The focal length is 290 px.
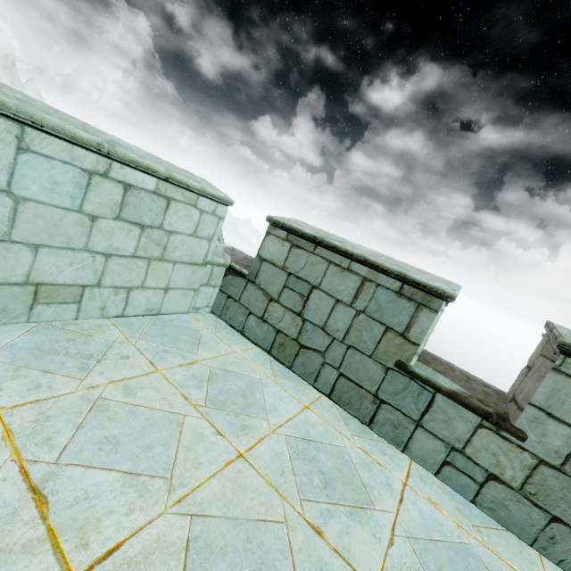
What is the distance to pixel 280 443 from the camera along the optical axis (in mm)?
2328

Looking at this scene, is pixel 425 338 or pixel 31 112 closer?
pixel 31 112

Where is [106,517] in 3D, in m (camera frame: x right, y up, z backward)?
(-0.87, -1.13, -1.39)

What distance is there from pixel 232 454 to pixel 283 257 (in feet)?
7.56

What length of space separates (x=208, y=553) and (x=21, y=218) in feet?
8.33

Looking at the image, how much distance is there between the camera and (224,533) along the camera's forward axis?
5.03 feet

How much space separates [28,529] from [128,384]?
1.08m

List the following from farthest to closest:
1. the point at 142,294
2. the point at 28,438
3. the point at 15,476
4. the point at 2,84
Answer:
the point at 142,294 → the point at 2,84 → the point at 28,438 → the point at 15,476

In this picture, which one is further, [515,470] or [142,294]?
[142,294]

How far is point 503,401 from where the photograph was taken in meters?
2.78

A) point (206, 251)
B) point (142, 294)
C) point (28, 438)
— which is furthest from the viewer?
point (206, 251)

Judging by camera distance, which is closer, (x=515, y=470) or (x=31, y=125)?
(x=31, y=125)

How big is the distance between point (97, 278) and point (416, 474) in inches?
140

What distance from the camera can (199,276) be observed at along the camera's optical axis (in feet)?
12.5

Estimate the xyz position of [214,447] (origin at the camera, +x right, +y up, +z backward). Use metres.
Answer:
(-0.51, -1.15, -2.04)

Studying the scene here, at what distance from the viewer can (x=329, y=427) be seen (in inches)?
110

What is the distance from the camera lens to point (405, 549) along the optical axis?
74.1 inches

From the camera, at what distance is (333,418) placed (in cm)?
297

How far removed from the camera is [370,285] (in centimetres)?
311

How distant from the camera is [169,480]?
1.68 metres

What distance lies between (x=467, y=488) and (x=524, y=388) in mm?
1040

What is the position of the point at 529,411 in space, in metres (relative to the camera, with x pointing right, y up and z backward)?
(2.05, -1.06, -2.40)

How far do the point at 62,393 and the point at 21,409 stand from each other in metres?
0.23
